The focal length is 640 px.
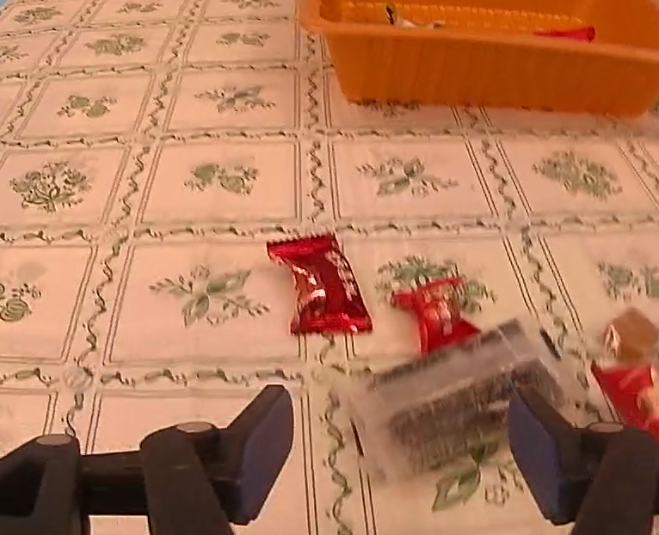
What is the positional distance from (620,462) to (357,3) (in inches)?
19.54

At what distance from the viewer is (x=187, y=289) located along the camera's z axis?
284 millimetres

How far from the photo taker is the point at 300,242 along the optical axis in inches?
11.32

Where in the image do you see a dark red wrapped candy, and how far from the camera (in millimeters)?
[320, 283], 267 millimeters

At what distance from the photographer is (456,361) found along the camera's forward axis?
230mm

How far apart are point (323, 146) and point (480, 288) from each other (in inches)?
5.32

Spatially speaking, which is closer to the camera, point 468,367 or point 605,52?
point 468,367

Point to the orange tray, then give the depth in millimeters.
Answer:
(507,76), 377 millimeters

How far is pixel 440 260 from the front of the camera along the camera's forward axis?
11.86 inches

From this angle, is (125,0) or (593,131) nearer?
(593,131)

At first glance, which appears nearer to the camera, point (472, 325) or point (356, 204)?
point (472, 325)

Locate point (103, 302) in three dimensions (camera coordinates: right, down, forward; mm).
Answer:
(-102, 16, 278)

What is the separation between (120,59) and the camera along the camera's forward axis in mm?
441

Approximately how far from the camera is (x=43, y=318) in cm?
26.9

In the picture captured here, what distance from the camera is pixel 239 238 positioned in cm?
31.0

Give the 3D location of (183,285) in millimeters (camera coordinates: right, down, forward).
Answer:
(-66, 8, 286)

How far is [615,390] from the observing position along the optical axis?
21.6cm

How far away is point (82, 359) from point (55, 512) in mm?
192

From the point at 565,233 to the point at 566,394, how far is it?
0.115 m
